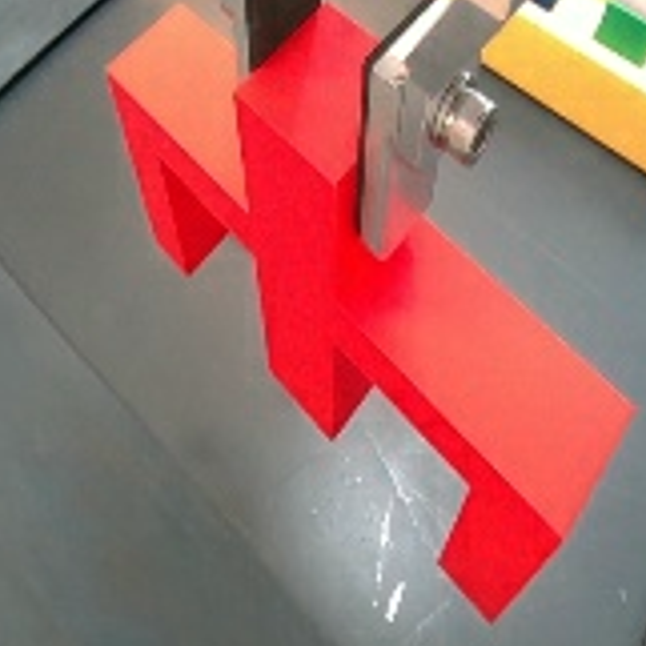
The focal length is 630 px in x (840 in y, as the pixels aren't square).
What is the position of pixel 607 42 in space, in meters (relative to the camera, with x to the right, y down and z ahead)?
(0.209, -0.155, 0.460)

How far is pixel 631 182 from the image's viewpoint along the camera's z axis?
48.4 cm

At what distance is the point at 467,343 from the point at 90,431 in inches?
11.00

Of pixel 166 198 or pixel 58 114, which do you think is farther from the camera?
pixel 58 114

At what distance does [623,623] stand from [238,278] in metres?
0.289

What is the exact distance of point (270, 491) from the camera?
0.391m

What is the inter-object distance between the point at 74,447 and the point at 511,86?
0.396m

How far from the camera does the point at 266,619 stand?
33.9cm

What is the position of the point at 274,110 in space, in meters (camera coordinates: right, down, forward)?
(-0.010, -0.035, 0.134)

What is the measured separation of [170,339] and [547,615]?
0.881ft

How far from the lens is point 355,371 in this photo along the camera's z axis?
19.7 centimetres

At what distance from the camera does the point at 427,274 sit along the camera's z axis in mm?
156

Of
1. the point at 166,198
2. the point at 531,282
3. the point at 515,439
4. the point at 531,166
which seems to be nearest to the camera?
the point at 515,439

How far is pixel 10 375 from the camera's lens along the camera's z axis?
0.361m

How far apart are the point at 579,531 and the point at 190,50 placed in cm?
32.0

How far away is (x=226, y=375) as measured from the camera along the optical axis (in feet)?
1.374

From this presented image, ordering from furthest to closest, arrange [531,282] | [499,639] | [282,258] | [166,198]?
[531,282] → [499,639] → [166,198] → [282,258]

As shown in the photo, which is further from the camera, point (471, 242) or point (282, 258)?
point (471, 242)

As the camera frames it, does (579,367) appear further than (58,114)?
No

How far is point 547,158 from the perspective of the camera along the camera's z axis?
49.1 cm

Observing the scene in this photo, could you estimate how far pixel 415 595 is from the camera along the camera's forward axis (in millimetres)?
370

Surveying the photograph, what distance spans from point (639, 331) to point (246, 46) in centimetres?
38.6

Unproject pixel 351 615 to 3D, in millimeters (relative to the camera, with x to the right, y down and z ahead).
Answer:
(16, 126, 365)
